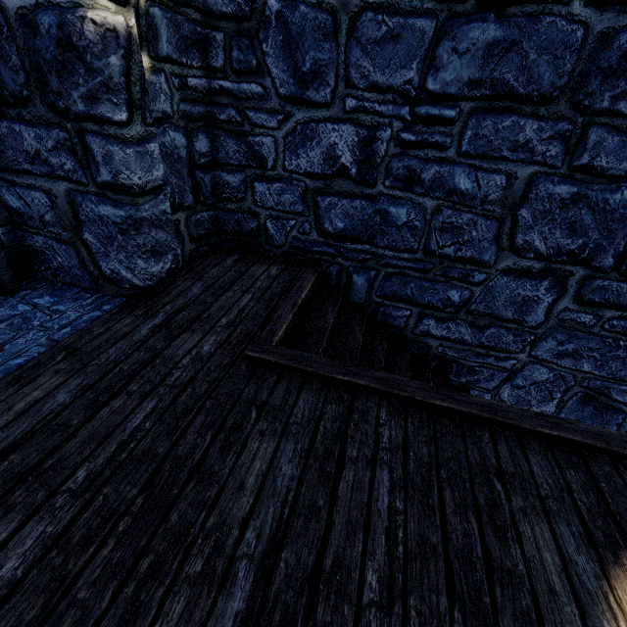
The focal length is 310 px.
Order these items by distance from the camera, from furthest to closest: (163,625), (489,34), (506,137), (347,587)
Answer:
(506,137), (489,34), (347,587), (163,625)

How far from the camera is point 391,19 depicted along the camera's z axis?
107 inches

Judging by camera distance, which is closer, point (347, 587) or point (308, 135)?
point (347, 587)

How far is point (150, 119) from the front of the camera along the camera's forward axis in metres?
2.43

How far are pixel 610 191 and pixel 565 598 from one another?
3.31m

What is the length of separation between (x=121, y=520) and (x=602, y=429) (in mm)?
2964

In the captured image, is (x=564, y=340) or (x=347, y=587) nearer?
(x=347, y=587)

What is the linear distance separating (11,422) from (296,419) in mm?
1645

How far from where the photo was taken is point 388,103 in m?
3.03

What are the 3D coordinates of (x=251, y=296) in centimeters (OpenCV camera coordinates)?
(-64, -18, 324)

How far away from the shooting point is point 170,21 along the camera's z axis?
273 cm

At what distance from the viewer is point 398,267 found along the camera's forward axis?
3822 millimetres

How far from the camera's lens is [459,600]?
1.34 m

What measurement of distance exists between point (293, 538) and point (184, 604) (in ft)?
1.59

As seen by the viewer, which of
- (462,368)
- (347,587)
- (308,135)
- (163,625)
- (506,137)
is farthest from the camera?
(462,368)

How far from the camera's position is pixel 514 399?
14.3 feet

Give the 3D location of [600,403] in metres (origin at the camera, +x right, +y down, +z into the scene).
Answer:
(3.70, 1.16, 4.05)

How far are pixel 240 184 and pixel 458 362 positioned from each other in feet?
12.0

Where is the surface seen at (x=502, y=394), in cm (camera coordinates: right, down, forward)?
(262, 112, 436)

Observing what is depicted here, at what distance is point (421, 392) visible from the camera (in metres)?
2.27

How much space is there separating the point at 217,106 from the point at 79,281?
7.49 feet

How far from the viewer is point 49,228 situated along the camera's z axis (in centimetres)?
277
